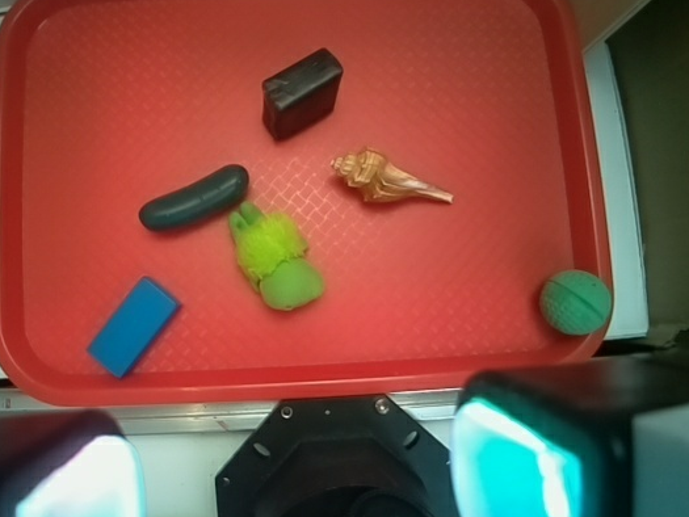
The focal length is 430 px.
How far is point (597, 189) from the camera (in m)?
0.30
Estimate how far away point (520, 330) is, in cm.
30.5
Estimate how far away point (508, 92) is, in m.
0.32
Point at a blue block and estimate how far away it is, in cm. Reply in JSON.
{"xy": [148, 306], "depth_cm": 28.2}
